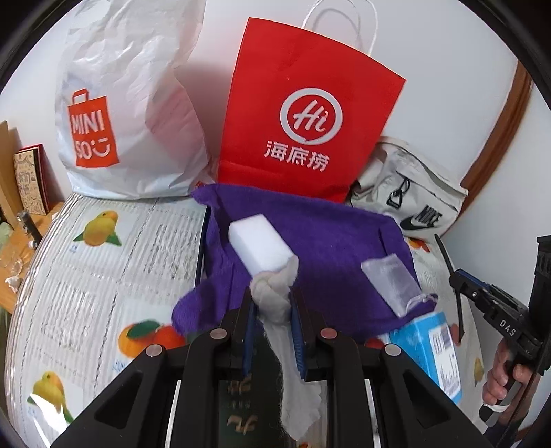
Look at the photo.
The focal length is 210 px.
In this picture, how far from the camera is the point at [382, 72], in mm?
approximately 188 millimeters
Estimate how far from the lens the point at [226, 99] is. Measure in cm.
approximately 30.7 centimeters
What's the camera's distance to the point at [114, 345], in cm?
approximately 15.3 centimeters
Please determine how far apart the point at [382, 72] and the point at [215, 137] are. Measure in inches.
approximately 10.9 inches
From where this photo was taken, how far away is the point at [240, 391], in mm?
approximately 121 millimeters
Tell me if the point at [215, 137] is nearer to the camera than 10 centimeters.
no
